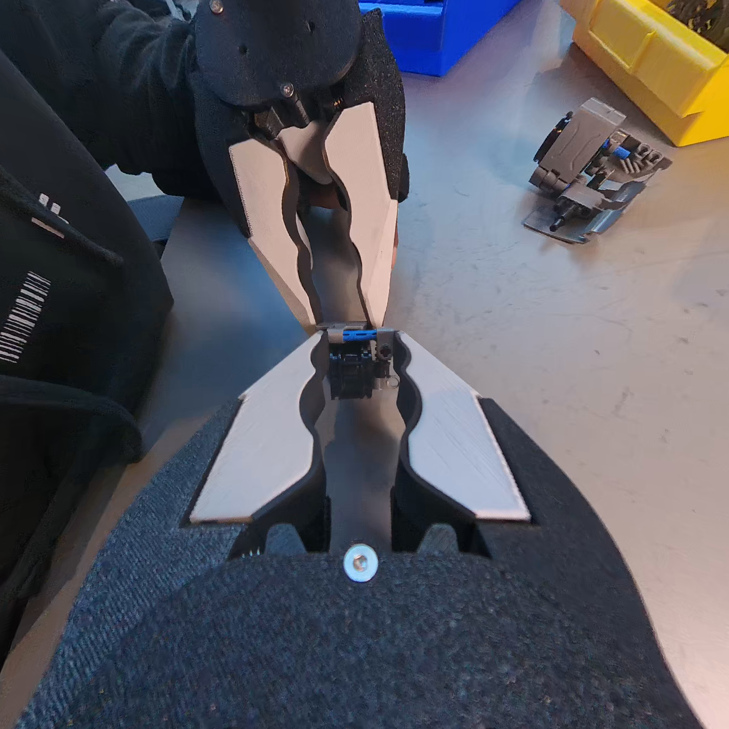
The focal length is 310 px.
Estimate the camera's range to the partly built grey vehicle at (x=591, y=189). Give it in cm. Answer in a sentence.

The partly built grey vehicle at (x=591, y=189) sits about 20.0 centimeters away.

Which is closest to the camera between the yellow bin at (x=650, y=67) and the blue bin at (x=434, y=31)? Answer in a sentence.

The yellow bin is in front.

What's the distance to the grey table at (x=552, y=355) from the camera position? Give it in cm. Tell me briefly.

About 17.1 centimeters from the camera.

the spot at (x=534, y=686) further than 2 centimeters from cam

yes

